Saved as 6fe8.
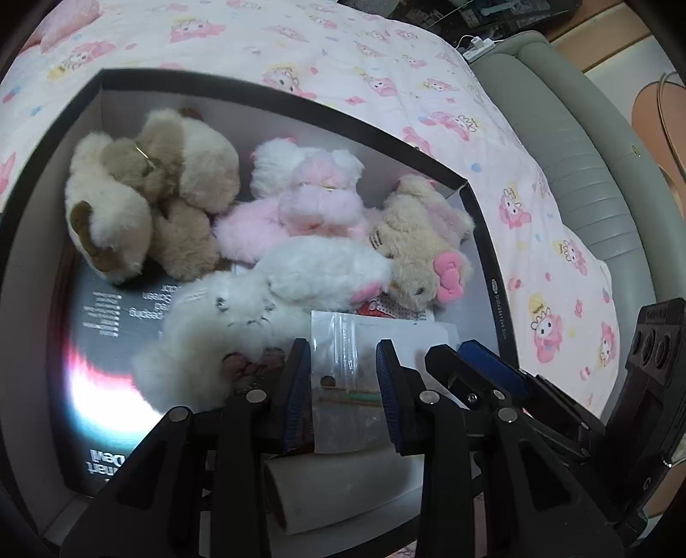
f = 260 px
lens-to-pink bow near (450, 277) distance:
6.2 inches
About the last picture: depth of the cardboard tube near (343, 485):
4.0 inches
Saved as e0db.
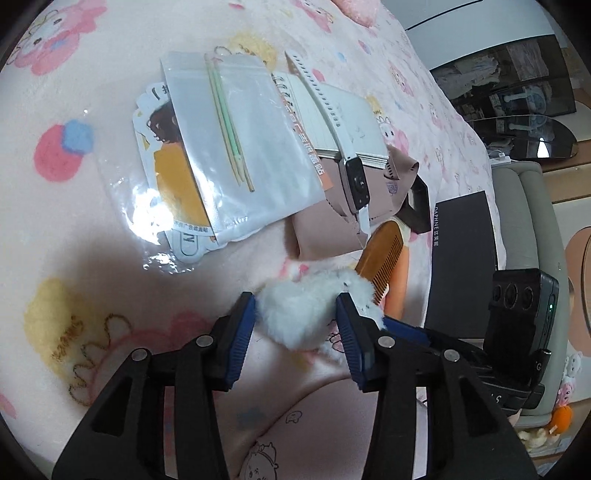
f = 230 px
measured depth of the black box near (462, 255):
10.5 inches
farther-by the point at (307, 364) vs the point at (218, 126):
1.3 inches
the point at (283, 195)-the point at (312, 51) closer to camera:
The point at (283, 195)
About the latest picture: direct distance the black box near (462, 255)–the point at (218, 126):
13.4 inches
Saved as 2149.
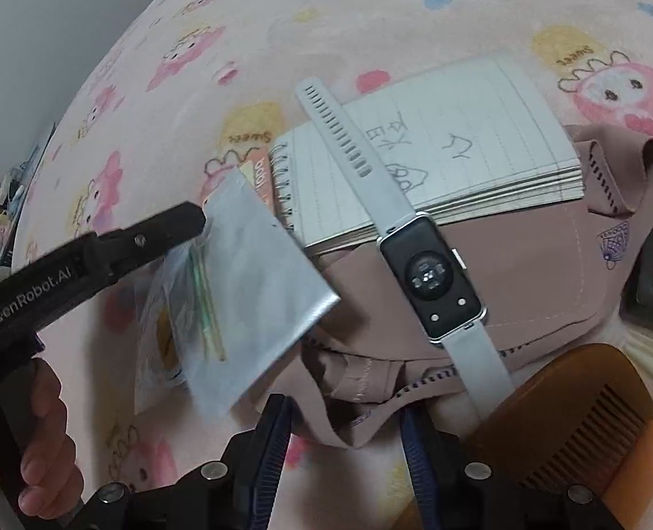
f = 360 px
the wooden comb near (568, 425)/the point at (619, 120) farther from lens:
The point at (619, 120)
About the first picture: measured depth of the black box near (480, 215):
7.8 inches
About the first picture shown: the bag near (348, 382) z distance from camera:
4.9 inches
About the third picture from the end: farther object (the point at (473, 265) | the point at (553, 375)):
The point at (553, 375)
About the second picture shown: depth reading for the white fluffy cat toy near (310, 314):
4.3 inches
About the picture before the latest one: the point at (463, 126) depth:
32.3 inches
